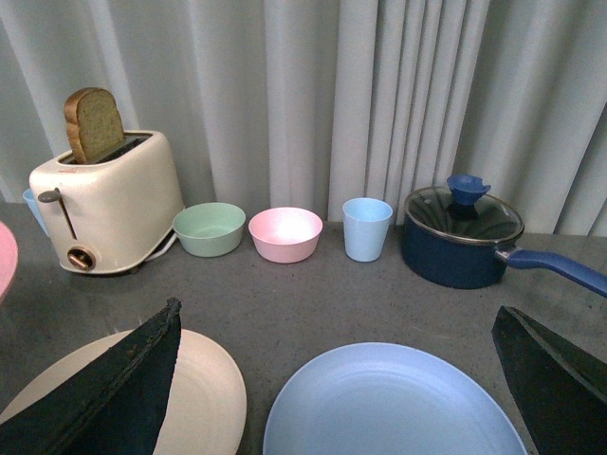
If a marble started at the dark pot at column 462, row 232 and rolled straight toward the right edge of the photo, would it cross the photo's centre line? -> no
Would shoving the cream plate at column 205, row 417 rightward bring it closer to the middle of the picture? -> yes
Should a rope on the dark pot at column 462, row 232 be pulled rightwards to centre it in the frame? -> no
